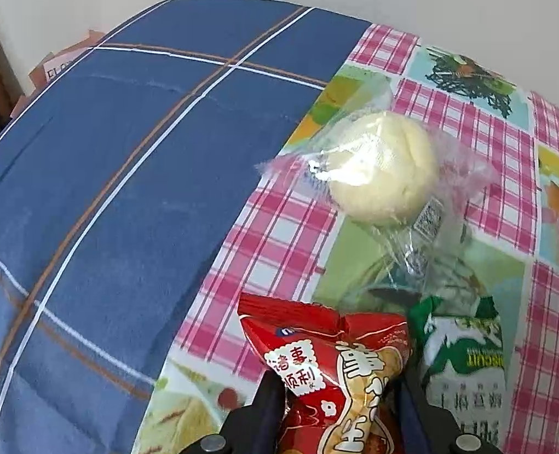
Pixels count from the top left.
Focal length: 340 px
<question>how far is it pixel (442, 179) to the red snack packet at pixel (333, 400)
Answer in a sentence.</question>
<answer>That's roughly 10.7 centimetres.</answer>
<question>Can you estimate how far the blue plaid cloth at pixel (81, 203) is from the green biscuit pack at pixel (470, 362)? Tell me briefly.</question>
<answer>Straight line: 23.1 centimetres.</answer>
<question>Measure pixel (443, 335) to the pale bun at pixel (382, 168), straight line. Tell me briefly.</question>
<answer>About 7.5 centimetres, straight-line.</answer>
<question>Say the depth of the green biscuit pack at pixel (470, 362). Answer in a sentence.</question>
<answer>That's 11.3 centimetres.</answer>
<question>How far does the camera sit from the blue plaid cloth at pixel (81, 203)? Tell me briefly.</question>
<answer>Around 18.9 centimetres.</answer>
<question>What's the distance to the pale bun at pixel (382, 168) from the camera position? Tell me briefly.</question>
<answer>Roughly 13.7 centimetres from the viewpoint.</answer>
